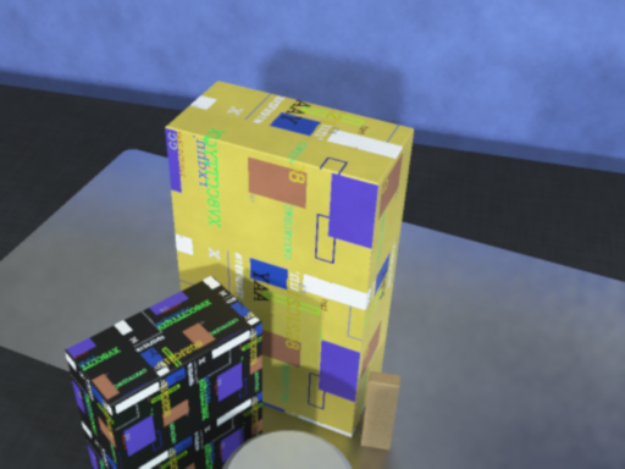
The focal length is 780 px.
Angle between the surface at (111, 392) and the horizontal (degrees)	1
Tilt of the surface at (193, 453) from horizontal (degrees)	90
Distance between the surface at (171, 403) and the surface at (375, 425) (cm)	16.7
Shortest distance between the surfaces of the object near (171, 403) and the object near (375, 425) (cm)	7.2
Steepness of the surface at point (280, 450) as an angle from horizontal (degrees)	0
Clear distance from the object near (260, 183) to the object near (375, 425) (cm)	0.6
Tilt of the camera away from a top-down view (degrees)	51
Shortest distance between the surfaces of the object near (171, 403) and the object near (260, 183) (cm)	2.6
